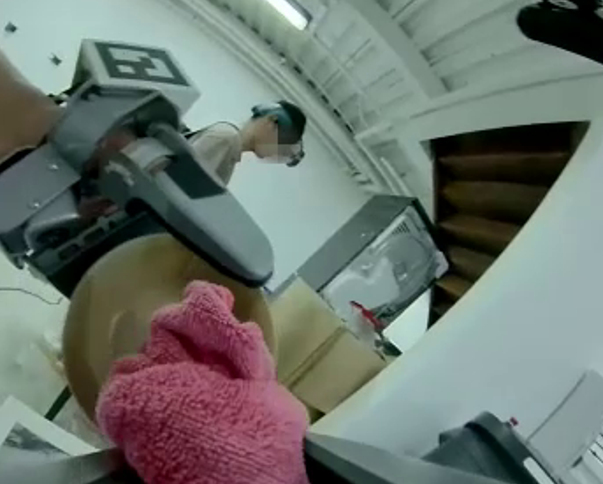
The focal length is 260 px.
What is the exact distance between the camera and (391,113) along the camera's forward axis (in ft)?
8.640

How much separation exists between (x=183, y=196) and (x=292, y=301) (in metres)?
1.040

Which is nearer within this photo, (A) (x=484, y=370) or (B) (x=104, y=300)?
(B) (x=104, y=300)

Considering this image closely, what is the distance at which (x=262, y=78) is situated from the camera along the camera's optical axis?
3131 mm

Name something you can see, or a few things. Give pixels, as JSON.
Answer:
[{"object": "pink cloth", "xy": [211, 430]}]

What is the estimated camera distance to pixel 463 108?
1.622 m

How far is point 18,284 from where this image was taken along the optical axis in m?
1.246

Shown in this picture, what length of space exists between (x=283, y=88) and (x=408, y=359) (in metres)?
3.236

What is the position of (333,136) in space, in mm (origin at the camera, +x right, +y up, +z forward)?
(391, 1250, 3201)

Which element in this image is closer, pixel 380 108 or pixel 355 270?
pixel 355 270

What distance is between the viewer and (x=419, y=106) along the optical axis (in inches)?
76.82

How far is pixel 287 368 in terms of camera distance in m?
0.801

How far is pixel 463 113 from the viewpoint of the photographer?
5.435ft

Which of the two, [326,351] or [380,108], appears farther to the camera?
[380,108]

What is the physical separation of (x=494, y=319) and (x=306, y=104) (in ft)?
9.846

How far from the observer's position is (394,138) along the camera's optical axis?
2.528 meters

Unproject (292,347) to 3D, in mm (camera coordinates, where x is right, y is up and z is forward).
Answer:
(-23, -363, 871)

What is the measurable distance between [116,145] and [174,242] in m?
0.063
